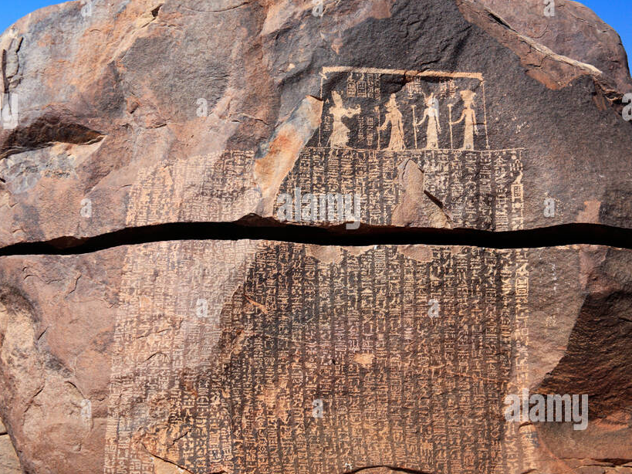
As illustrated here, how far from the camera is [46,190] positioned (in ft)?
14.9

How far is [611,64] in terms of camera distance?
588 centimetres

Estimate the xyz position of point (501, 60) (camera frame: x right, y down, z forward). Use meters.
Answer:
(1.13, -1.07, 4.52)

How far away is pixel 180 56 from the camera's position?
454 centimetres

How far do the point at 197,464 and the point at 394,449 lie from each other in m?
1.07

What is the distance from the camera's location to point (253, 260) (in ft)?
13.7

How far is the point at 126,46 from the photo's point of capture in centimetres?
461

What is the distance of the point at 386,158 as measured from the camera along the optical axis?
4.34 meters

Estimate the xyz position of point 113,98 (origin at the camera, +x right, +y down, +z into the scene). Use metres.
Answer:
(-1.25, -0.85, 4.58)

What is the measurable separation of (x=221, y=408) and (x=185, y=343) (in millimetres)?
409

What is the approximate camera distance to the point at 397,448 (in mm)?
4080

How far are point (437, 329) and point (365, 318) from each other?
0.41 meters

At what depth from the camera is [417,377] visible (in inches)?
163

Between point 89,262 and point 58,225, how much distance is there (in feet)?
1.09

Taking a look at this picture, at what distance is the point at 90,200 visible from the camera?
4437mm

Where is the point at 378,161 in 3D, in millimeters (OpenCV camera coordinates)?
(364, -439, 4332)

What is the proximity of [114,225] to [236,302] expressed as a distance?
34.7 inches

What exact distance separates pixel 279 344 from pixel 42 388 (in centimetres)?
144
